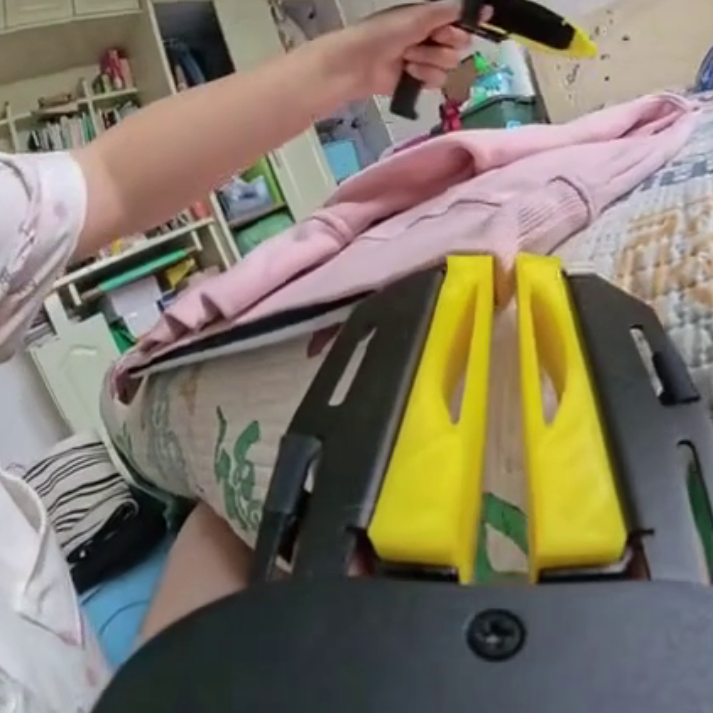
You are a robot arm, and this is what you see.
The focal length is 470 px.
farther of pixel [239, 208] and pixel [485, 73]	pixel [239, 208]
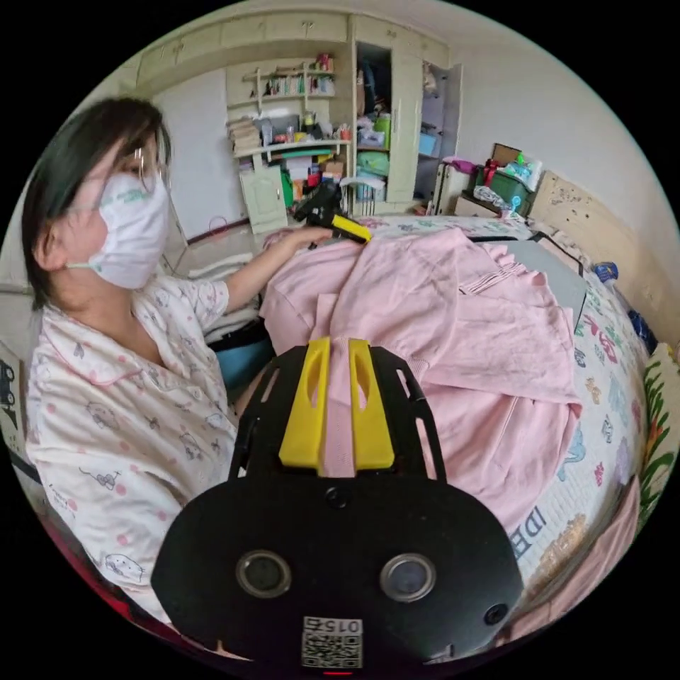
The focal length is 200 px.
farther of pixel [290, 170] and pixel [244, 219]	pixel [244, 219]
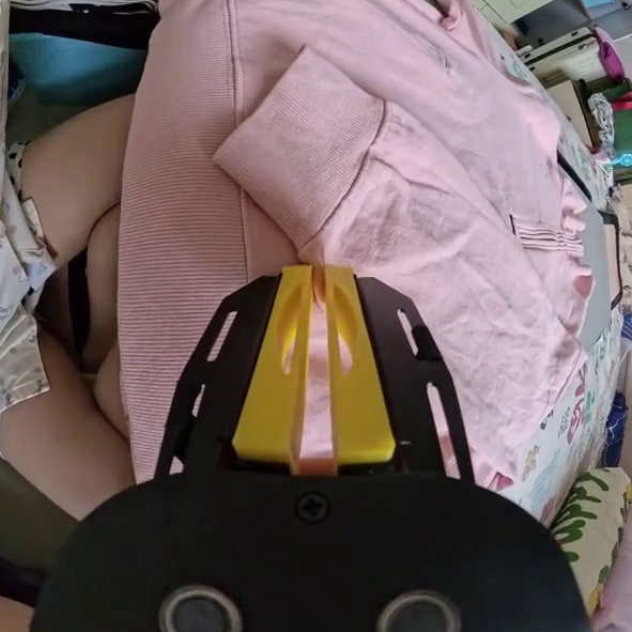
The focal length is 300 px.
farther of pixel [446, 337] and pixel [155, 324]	pixel [446, 337]
